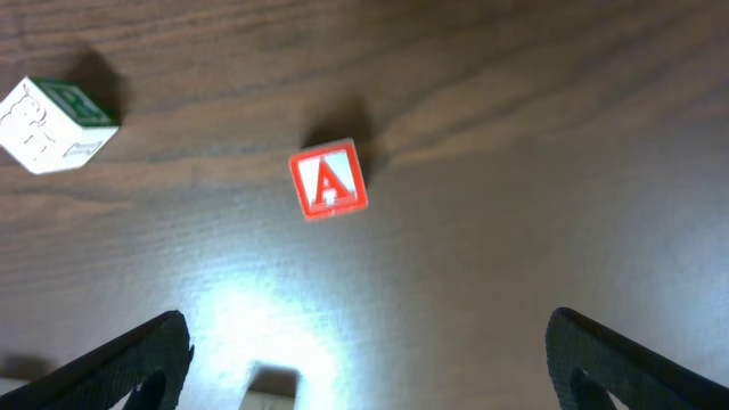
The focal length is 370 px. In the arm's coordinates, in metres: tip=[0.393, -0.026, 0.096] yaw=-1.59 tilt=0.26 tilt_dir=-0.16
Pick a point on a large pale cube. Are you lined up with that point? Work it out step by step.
Large pale cube: pixel (57, 129)
Spot straight below the gripper: (354, 233)
Gap right in the image ≈ -0.130 m
Gap up in the image ≈ 0.055 m
Image right, in the arm's axes = (cos(yaw), sin(yaw)) = (cos(-1.59), sin(-1.59)) = (-0.019, -1.000)
Image up, in the arm's axes = (-sin(yaw), cos(yaw)) = (1.000, -0.019)
Move = gap right * image right + gap up * image up = -0.130 * (-0.019, -1.000) + 0.055 * (1.000, -0.019) = (0.057, 0.129) m
Target = tip + move = (0.393, -0.026) + (0.057, 0.129) = (0.450, 0.103) m
Length of the move = sqrt(0.057^2 + 0.129^2) = 0.141 m
Lined up (within 0.02 m)? 0.141 >= 0.02, so no
